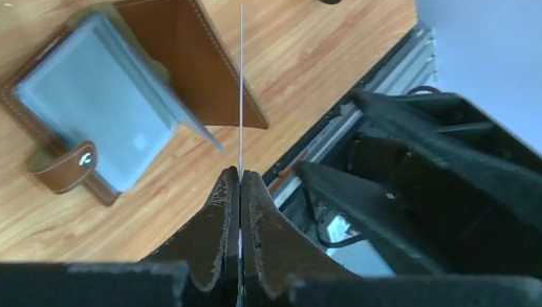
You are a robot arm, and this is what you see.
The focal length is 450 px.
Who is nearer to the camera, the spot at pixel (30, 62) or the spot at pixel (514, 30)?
the spot at pixel (30, 62)
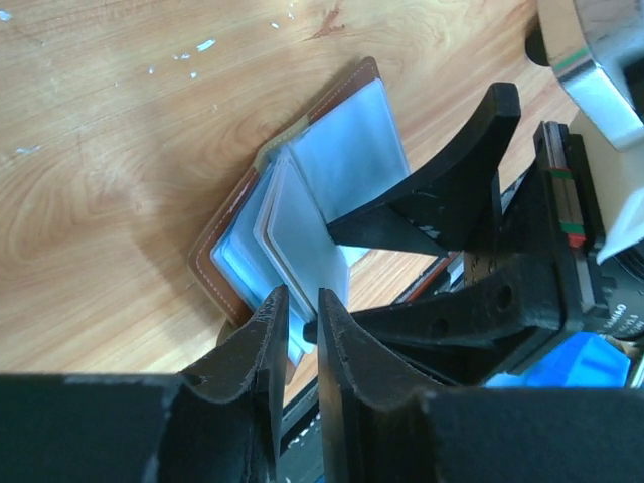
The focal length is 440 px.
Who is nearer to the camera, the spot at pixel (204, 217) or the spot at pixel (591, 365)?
the spot at pixel (204, 217)
